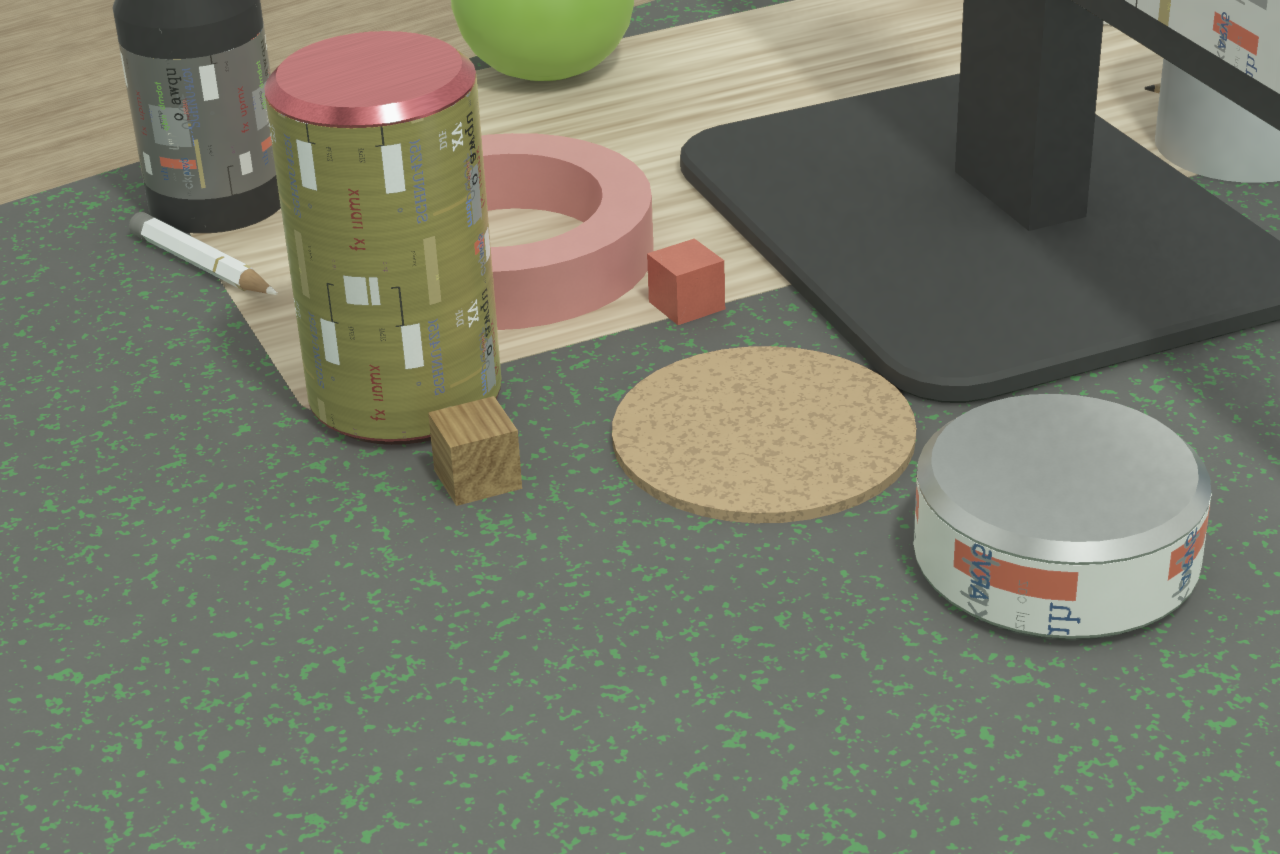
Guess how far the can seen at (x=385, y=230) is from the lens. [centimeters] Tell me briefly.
I'd say 66.8 cm.
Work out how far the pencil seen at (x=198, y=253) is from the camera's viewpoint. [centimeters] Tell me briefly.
Around 81.6 cm.
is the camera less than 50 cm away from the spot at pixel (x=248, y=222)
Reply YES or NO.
NO
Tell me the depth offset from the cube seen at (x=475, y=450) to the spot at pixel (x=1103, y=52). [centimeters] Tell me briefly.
It's 28.3 cm deeper.
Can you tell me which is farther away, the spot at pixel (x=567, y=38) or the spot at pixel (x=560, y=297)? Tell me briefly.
The spot at pixel (x=567, y=38), it's more distant.
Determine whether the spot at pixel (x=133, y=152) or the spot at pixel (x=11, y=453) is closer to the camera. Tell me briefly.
Looks like the spot at pixel (x=11, y=453).
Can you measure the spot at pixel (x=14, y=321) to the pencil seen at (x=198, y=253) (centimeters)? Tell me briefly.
They're about 7.2 cm apart.
